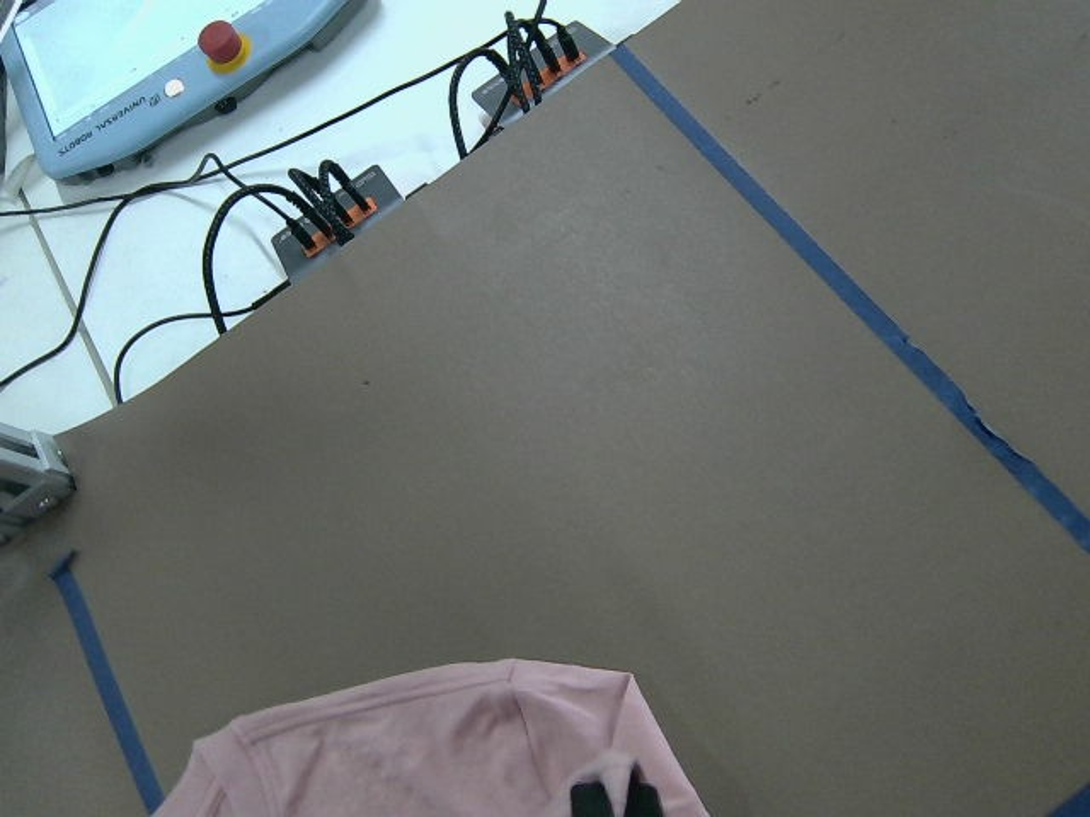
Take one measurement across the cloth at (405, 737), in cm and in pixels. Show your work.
Actual size ≈ 20.8 cm
Opposite edges: (206, 737), (663, 737)
Size in pixels = 663 - 206 = 457 px
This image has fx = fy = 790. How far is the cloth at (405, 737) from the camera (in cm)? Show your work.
Depth = focal length * actual size / size in pixels = 790 * 20.8 / 457 = 36.0 cm
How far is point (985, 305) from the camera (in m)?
0.352
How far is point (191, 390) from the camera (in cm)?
42.5
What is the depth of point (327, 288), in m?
0.429
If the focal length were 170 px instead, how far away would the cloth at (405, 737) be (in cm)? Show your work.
Depth = focal length * actual size / size in pixels = 170 * 20.8 / 457 = 7.7 cm
